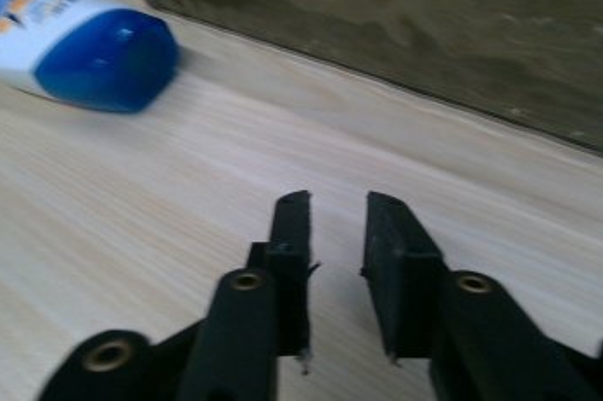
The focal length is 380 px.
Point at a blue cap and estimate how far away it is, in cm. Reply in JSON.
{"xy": [106, 70], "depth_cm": 15.9}
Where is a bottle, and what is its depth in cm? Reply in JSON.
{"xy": [57, 40], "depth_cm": 16.0}
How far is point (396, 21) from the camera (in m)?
0.141
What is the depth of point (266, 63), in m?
0.185
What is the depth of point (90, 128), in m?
0.177
